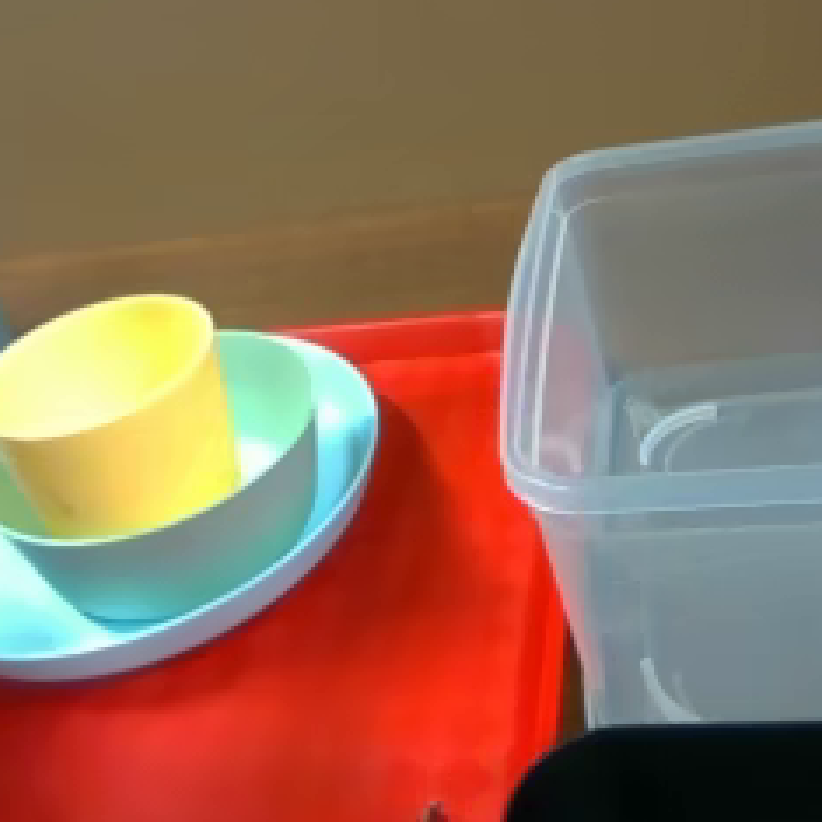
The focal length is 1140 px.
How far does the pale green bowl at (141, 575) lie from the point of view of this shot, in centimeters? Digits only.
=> 34.7
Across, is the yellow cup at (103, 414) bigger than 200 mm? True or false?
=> False
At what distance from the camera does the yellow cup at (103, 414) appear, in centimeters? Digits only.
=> 34.5
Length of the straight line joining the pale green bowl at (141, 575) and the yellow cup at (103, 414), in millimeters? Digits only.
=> 51
